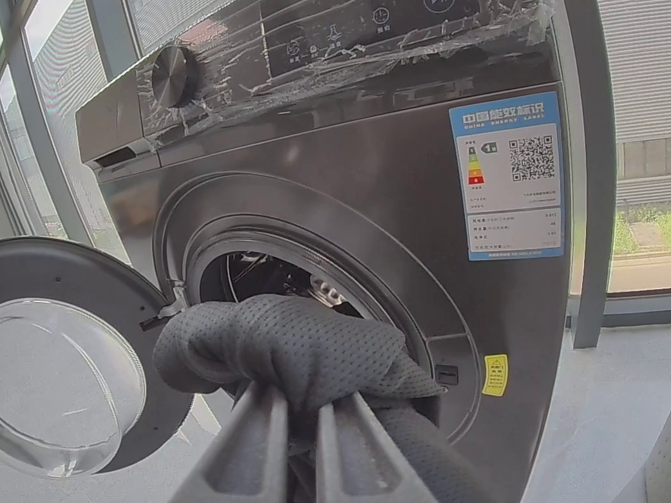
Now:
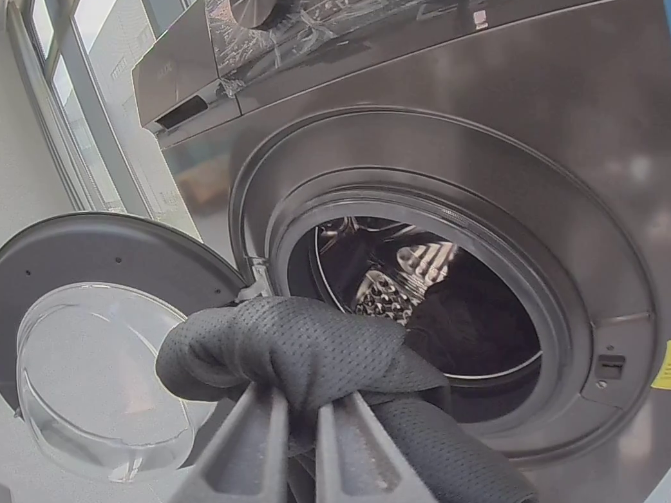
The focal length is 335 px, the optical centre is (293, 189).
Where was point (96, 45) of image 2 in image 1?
[42, 55]
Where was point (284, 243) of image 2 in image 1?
[195, 269]
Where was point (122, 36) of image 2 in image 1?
[67, 48]
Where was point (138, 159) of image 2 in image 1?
[78, 176]
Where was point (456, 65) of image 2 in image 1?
[302, 150]
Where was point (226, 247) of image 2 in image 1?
[151, 271]
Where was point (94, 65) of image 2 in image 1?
[38, 75]
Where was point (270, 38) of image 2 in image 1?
[180, 114]
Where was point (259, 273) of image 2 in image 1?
[179, 293]
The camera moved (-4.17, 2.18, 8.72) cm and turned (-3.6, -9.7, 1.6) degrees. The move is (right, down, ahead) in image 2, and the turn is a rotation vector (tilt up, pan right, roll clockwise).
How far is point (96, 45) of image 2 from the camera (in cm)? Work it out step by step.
In image 1: (42, 55)
Lens distortion: too large to triangulate
Estimated depth ~ 204.0 cm
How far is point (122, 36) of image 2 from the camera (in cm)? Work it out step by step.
In image 1: (67, 48)
Lens distortion: too large to triangulate
Estimated depth ~ 173.7 cm
